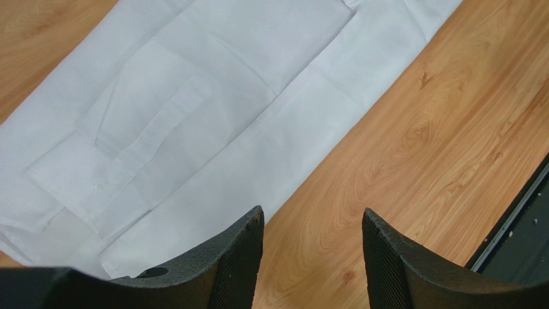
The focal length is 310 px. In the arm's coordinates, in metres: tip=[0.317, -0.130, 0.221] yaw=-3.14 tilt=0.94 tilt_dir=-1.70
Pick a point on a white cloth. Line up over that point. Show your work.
White cloth: pixel (181, 122)
Going straight down, the gripper lands at: (279, 203)
Offset right in the image ~ -0.108 m
Offset up in the image ~ 0.086 m
Image right, in the arm's axes = (cos(yaw), sin(yaw)) = (cos(-3.14), sin(-3.14)) = (-1.000, -0.002)
Image up, in the arm's axes = (-sin(yaw), cos(yaw)) = (0.002, -1.000)
Move = offset right * image right + offset up * image up = -0.108 * (-1.000, -0.002) + 0.086 * (0.002, -1.000) = (0.108, -0.086) m
Goal = tip + move = (0.317, -0.130) + (0.108, -0.086) = (0.425, -0.216) m
Length of the move = sqrt(0.108**2 + (-0.086)**2) = 0.138 m
Lined up already (within 0.02 m)? 0.138 >= 0.02, so no
